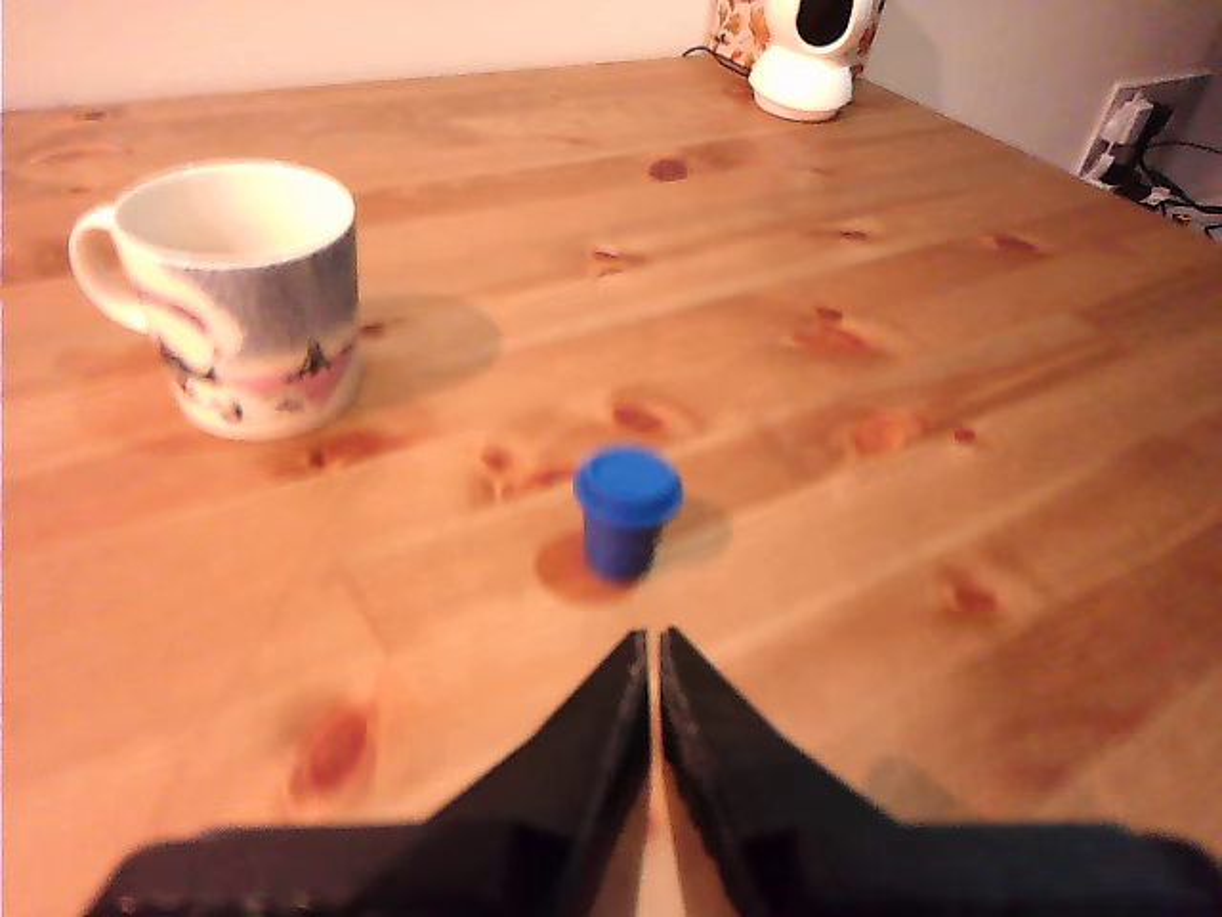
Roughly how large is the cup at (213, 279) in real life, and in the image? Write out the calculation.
Physical span ≈ 10.6 cm
Endpoints: (213, 163), (213, 434)
Apparent span = 434 - 163 = 271 px
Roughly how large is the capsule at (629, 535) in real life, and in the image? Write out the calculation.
Physical span ≈ 4.9 cm
Endpoints: (629, 447), (629, 583)
Apparent span = 583 - 447 = 136 px
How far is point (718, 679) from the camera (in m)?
0.109
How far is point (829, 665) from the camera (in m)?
0.288
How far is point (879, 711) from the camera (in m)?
0.276
